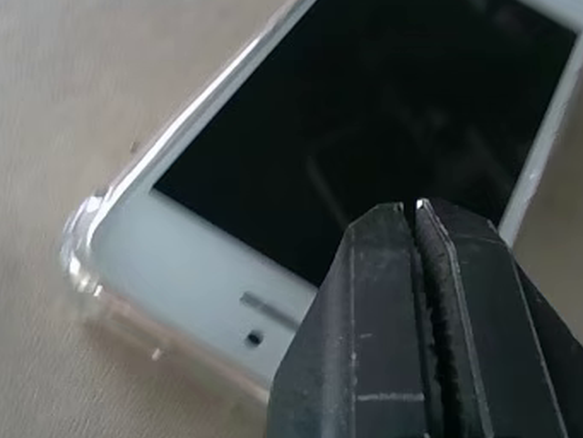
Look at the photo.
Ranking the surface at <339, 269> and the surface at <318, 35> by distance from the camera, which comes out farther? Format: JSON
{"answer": "surface at <318, 35>"}
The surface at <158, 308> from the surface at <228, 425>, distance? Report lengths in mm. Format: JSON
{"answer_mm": 20}
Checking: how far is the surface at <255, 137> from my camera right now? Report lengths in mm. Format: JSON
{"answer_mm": 129}
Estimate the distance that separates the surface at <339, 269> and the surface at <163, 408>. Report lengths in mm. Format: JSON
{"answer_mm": 36}
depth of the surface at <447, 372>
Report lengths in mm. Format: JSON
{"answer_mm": 61}
